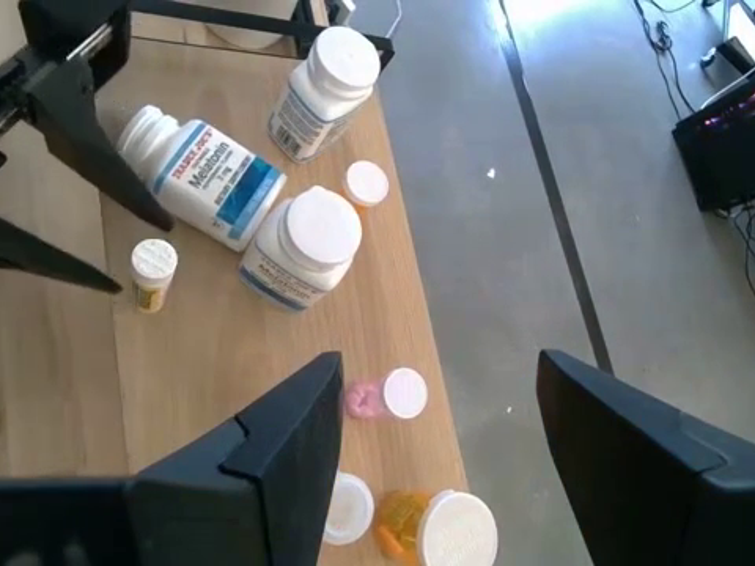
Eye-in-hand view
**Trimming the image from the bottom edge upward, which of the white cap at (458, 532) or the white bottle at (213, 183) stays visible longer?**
The white bottle

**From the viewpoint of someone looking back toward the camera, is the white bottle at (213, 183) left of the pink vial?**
No

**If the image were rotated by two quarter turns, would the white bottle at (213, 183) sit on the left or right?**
Right

